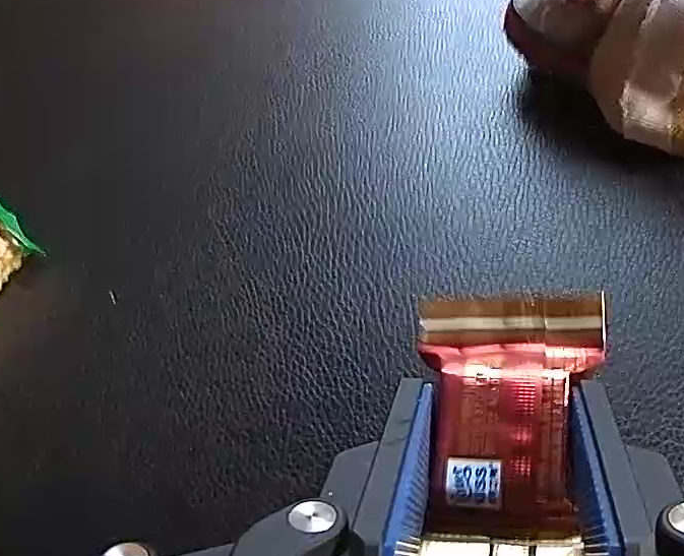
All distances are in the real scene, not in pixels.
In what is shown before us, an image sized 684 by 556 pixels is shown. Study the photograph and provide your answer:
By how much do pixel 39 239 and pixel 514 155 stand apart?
174mm

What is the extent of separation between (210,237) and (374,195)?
0.173ft

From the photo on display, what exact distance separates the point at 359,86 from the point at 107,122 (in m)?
0.11

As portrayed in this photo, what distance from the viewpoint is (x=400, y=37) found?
0.755 feet

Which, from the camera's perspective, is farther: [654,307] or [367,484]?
[654,307]

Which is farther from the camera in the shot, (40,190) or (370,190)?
(40,190)

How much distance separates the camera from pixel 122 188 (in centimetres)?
22.0

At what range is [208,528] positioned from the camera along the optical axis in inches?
5.51

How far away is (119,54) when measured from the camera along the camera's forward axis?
0.933 feet

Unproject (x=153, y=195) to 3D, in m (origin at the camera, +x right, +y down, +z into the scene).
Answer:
(-0.067, -0.027, 0.213)

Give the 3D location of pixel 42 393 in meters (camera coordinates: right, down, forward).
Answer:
(-0.095, 0.036, 0.177)

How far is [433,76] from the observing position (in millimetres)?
210

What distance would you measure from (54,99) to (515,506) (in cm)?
27.9

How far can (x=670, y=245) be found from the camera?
147mm

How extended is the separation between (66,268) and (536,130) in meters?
0.16

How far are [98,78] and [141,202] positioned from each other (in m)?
0.10

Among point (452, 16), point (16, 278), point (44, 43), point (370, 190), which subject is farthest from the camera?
point (44, 43)

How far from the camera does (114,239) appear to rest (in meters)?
0.20

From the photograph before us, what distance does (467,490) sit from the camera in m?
0.10

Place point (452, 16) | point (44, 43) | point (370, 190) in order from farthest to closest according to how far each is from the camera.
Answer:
point (44, 43) → point (452, 16) → point (370, 190)

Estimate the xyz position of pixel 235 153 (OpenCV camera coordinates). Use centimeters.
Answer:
(-3.8, -4.2, 21.3)

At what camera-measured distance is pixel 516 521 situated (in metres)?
0.10

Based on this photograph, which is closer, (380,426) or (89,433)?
(380,426)
